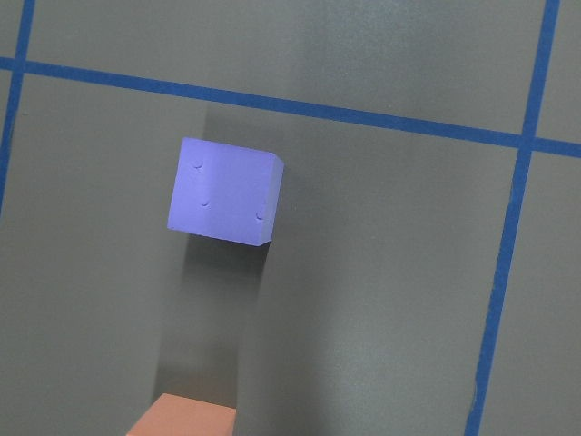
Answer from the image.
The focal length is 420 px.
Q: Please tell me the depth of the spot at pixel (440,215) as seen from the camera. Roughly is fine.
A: Roughly 12 inches.
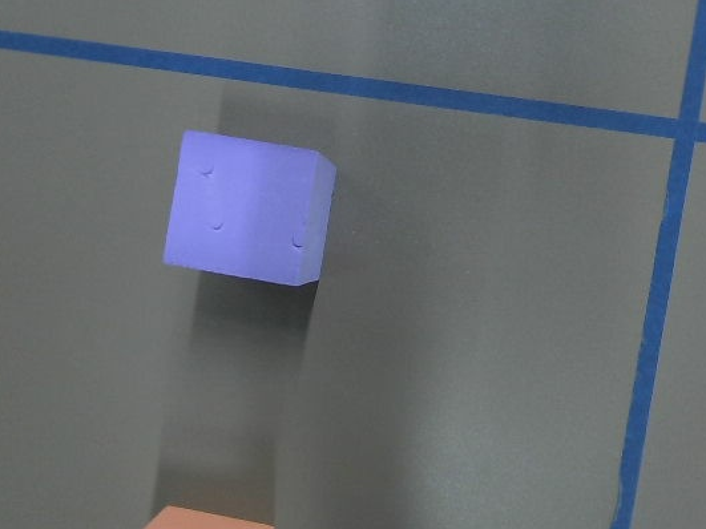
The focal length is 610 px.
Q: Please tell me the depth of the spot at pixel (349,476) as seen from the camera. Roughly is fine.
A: Roughly 13 inches.
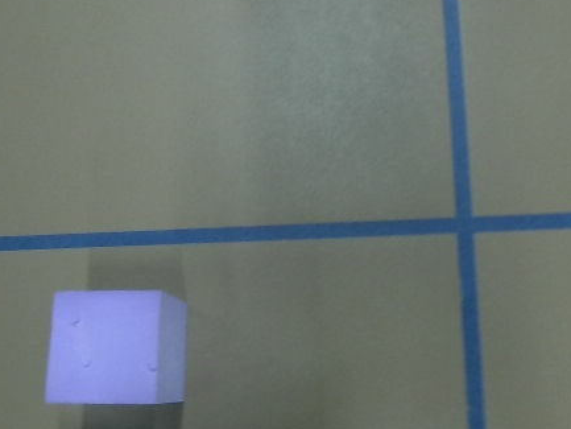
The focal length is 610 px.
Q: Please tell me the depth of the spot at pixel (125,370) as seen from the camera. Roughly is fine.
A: Roughly 12 inches.
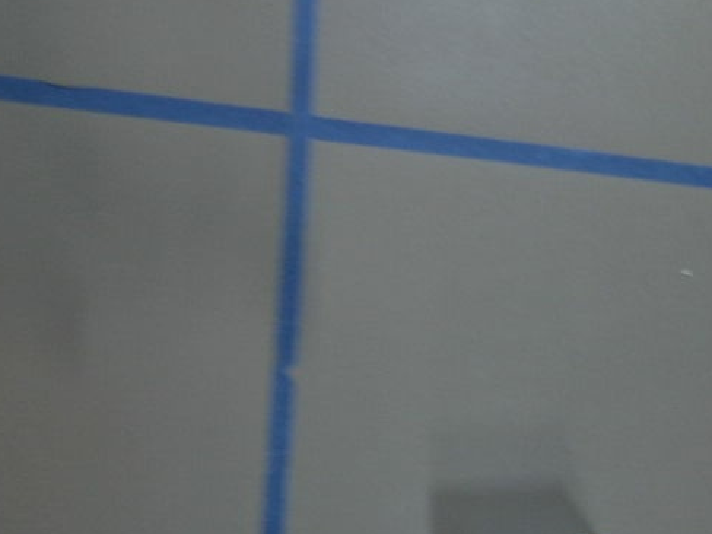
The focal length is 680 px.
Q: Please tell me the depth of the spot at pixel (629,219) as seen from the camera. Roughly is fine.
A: Roughly 13 inches.
